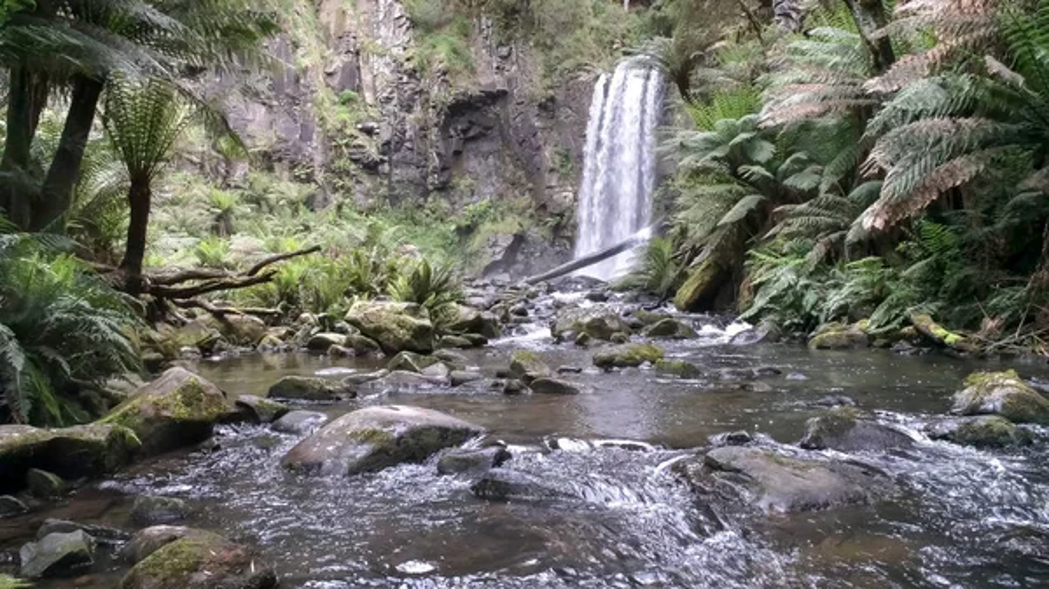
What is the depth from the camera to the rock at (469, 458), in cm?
391.6
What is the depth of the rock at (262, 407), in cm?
511.5
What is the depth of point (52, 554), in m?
2.65
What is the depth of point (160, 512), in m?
3.22
